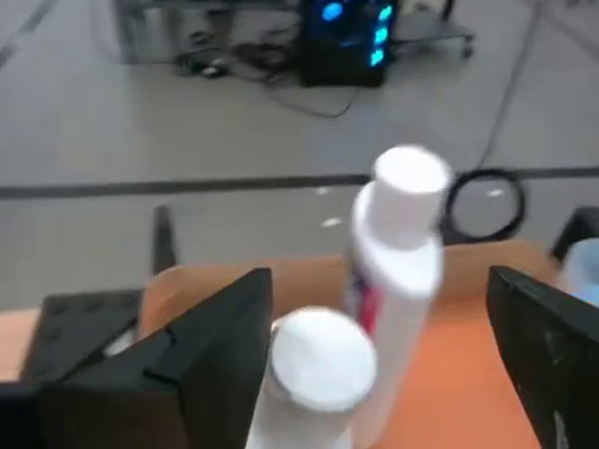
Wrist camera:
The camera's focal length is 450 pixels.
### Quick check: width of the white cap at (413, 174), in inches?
1 in

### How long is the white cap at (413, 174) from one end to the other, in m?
0.04 m

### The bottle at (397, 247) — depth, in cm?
17 cm

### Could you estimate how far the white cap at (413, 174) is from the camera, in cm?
17 cm

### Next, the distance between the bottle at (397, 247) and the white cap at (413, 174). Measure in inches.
1 in

